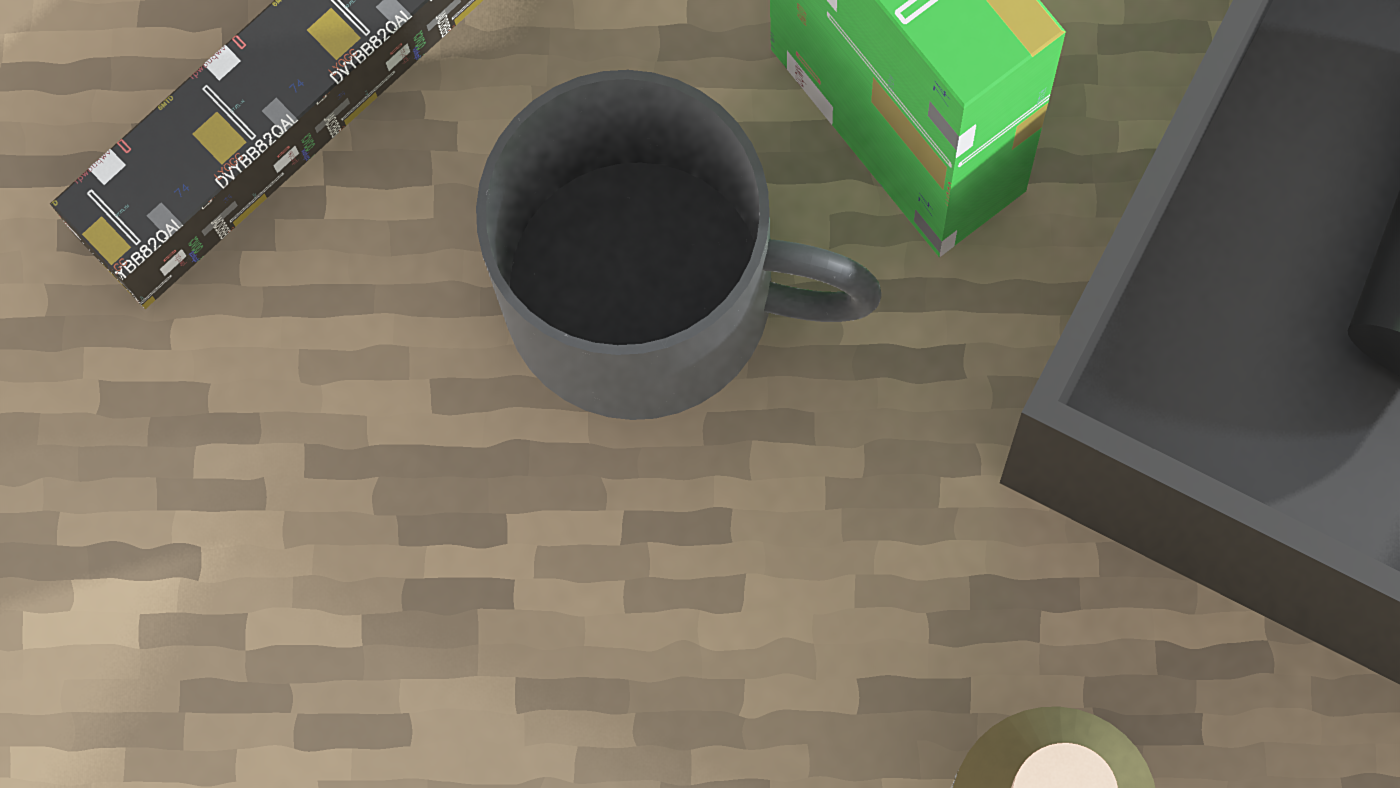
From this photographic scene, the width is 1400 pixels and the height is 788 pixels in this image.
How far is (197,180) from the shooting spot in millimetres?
1195

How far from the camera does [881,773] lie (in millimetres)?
1196

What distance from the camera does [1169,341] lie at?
4.000ft

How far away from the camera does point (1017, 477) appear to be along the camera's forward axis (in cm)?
119.1

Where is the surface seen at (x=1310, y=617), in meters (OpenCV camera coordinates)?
(0.193, 0.071, 1.168)

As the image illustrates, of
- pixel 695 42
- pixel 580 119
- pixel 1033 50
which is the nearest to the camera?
pixel 1033 50

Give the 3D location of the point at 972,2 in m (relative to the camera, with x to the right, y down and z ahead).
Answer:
(0.078, -0.112, 1.057)

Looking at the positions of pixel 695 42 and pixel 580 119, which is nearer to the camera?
pixel 580 119

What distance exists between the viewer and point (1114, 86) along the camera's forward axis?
4.069ft

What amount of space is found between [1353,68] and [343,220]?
13.46 inches

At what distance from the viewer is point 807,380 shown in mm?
1223

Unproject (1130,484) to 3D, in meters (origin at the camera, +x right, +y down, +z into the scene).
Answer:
(0.130, 0.027, 1.116)

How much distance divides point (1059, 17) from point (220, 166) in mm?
286

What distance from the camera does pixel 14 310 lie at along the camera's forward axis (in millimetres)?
1234

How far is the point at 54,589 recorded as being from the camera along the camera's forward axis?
121.5 centimetres

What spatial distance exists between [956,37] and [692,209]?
196mm

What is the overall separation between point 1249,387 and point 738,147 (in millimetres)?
199

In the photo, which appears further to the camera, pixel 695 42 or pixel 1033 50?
pixel 695 42

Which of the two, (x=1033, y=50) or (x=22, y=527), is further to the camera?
(x=22, y=527)

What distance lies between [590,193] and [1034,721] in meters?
0.26

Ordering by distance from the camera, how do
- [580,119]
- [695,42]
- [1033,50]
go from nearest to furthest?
[1033,50] < [580,119] < [695,42]

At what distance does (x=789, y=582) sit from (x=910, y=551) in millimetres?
41

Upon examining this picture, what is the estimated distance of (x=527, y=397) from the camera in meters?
1.22
